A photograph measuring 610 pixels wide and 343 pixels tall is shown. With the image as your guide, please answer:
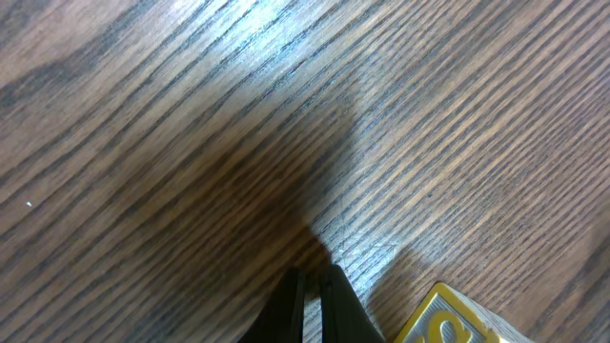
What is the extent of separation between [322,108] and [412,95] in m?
0.03

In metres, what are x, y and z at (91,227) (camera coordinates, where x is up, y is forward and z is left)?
(-0.015, 0.084, 0.059)

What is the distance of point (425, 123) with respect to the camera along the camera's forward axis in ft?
0.30

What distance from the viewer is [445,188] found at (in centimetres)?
9.8

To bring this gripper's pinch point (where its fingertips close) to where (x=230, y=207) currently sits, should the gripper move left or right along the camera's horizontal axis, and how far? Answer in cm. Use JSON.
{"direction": "left", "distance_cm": 2.1}

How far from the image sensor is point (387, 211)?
9.6 centimetres

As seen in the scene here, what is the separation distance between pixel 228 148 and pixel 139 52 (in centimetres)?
3.2

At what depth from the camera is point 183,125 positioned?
0.270 ft

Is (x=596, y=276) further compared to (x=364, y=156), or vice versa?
(x=596, y=276)

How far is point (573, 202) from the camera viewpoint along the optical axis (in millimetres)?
107

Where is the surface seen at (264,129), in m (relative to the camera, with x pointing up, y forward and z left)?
(0.012, 0.086, 0.012)

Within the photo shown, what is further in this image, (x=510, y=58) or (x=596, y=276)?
(x=596, y=276)

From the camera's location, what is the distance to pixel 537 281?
111 mm

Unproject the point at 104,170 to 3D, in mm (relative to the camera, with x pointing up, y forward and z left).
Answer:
(1, 81, 53)

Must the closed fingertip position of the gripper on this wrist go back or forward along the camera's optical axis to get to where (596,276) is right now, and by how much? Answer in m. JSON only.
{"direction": "forward", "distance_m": 0.020}

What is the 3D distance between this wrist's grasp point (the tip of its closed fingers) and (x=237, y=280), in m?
0.02

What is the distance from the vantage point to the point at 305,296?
3.84 inches

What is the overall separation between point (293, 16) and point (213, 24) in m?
0.02

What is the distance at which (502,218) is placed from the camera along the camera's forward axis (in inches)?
4.08

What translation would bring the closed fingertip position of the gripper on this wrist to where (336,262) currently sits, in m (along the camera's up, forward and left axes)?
(0.005, 0.002, -0.011)

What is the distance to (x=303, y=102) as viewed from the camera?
8.6cm

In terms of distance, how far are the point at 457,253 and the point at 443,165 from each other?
1.24 inches

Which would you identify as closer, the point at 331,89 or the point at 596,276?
the point at 331,89

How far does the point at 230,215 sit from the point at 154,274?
28 millimetres
